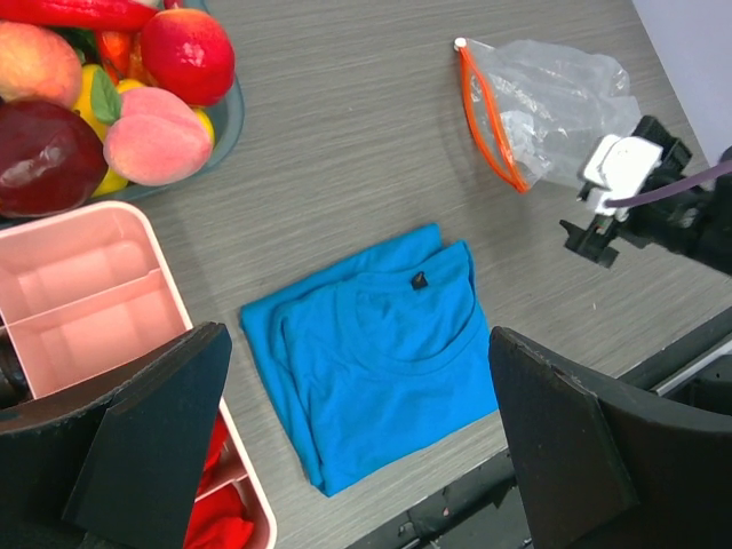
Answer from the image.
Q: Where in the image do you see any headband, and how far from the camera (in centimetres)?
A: Not in view
Q: How far away does the red fruit at <187, 52> sit from the point where this was shot? Answer in centimetres.
A: 34.5
Q: Estimate how far from the lens the spot at pixel <268, 256> is. Answer in centimetres.
A: 46.7
